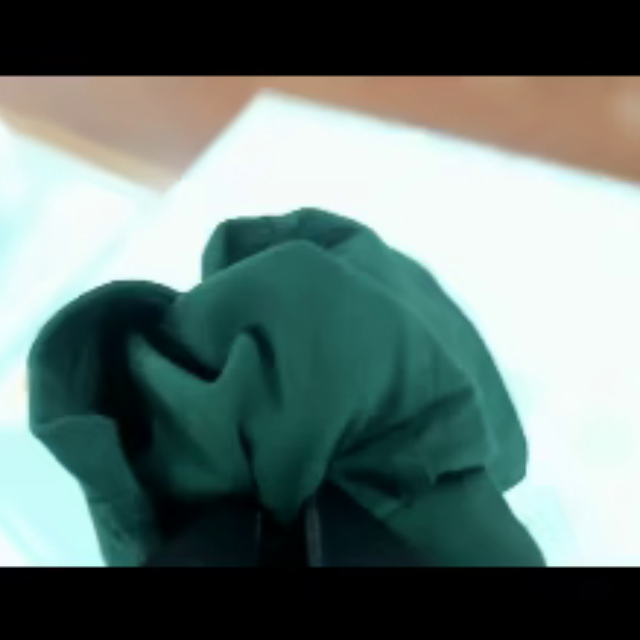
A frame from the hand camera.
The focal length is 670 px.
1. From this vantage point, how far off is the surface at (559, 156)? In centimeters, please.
66 cm
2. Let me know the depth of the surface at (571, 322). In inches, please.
22 in
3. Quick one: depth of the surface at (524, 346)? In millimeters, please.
572 mm
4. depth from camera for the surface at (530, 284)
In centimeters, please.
61 cm
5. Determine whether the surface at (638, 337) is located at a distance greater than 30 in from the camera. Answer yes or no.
No
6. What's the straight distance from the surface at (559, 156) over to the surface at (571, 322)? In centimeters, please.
18 cm
